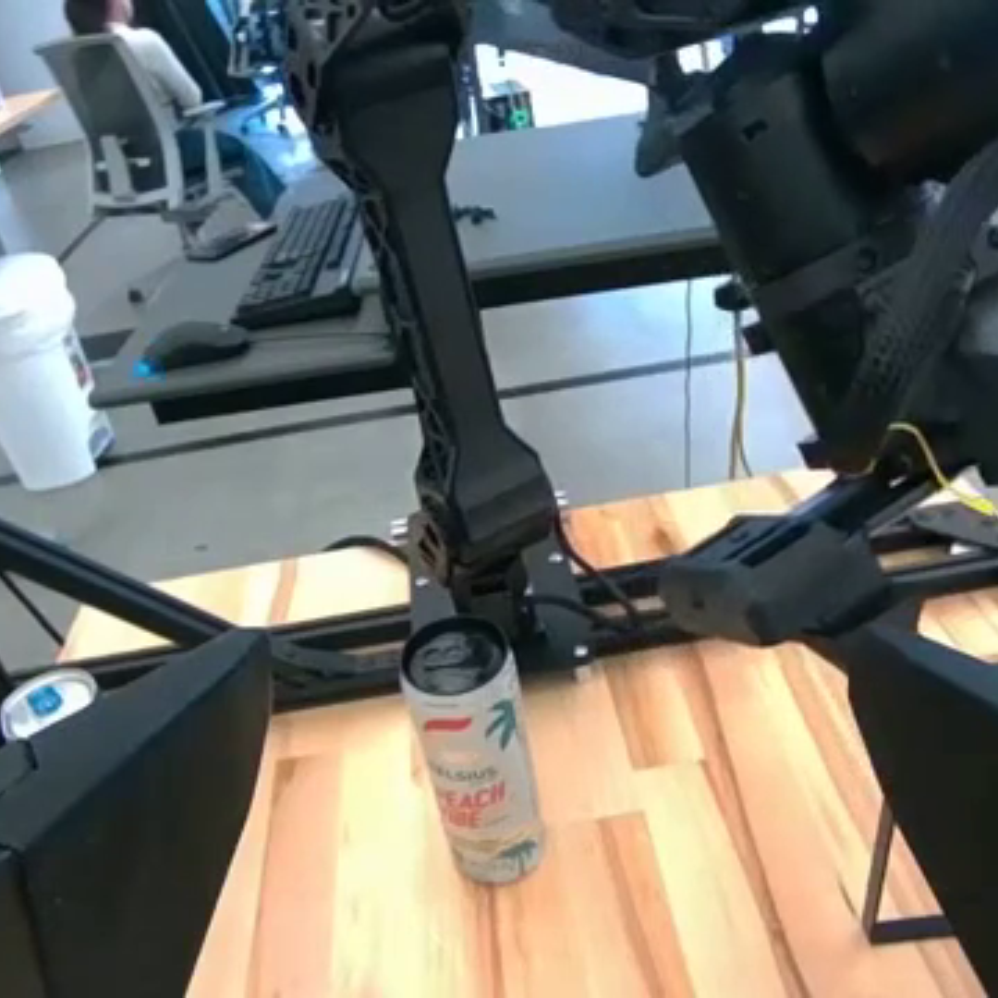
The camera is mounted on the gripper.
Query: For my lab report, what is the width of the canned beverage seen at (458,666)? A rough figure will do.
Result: approximately 0.05 meters
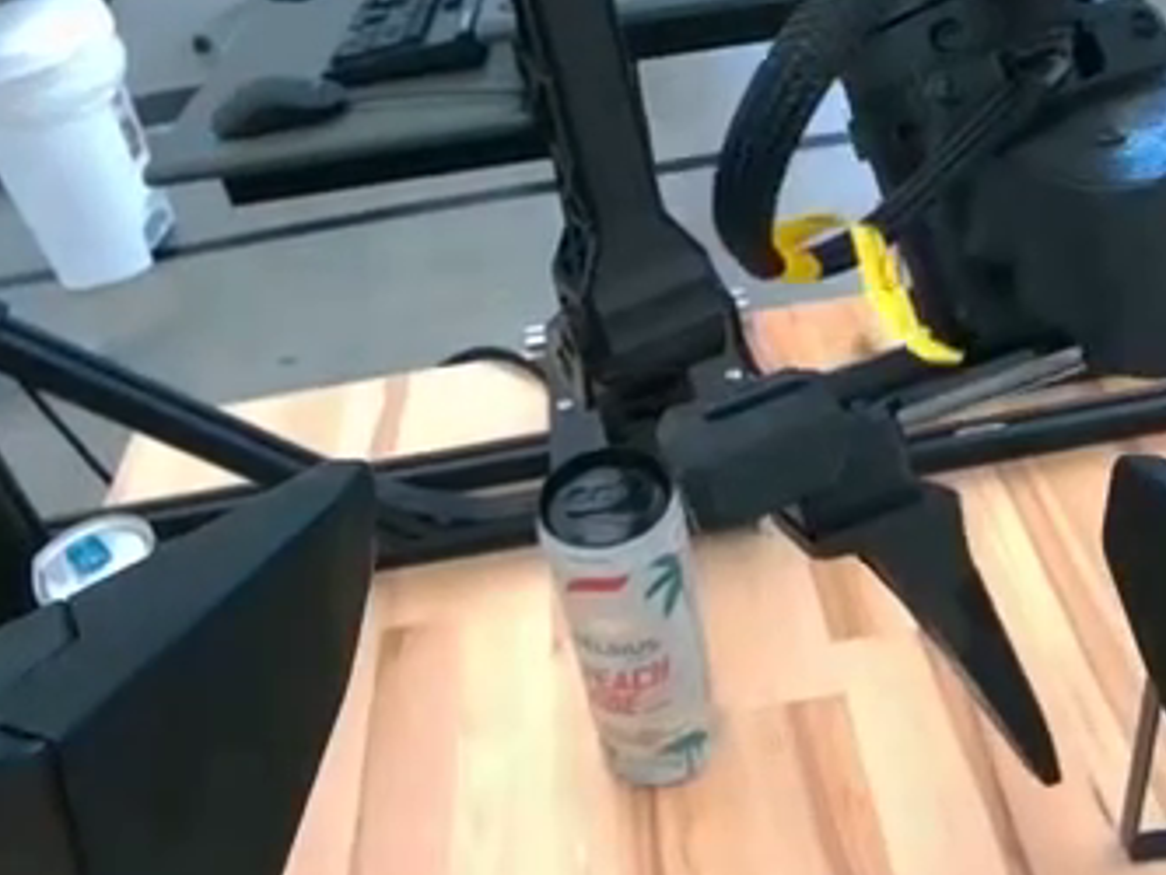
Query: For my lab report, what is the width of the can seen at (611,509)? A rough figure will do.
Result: approximately 0.05 meters
